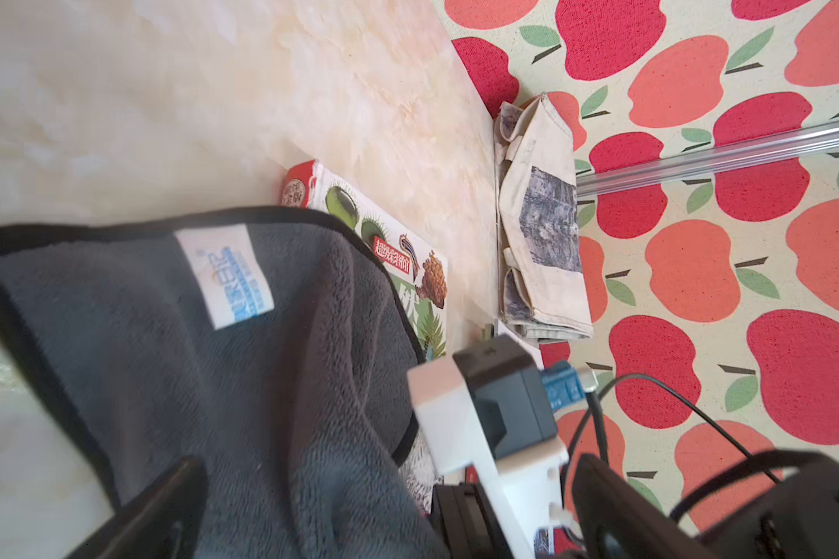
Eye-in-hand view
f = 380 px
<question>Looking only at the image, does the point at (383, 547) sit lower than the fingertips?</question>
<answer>Yes.</answer>
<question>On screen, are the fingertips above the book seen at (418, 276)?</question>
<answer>No.</answer>
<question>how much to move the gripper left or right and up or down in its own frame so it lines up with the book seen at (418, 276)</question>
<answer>Shift 2.2 cm to the right and 6.2 cm down.</answer>
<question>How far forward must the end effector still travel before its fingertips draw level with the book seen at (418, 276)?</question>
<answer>Roughly 20.1 cm ahead of the tips.</answer>
